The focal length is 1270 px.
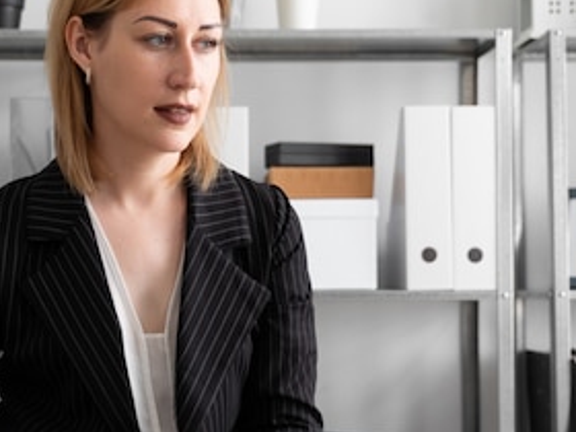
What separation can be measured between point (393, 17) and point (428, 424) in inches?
36.7

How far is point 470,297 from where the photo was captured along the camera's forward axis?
2598 mm

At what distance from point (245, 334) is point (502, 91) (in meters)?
1.16

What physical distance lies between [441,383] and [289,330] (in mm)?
1307

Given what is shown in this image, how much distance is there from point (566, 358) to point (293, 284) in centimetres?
104

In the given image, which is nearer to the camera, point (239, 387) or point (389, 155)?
point (239, 387)

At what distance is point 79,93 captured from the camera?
1803 mm

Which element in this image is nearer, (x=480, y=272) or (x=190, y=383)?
(x=190, y=383)

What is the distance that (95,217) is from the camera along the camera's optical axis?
1707 mm

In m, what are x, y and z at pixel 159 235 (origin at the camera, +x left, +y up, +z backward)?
(0.17, -0.03, -1.72)

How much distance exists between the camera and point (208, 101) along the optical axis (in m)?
1.79

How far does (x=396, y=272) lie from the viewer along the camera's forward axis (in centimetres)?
271

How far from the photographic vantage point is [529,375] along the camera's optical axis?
2806mm

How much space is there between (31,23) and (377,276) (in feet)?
3.10

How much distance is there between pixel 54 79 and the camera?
181cm

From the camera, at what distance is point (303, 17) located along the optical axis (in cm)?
268

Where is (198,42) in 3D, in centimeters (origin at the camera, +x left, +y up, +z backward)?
(12, 23, -168)

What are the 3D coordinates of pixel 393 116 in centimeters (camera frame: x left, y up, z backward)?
(-24, 23, -294)

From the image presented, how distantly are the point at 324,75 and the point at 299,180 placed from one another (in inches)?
15.3

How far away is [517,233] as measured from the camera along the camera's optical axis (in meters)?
2.89
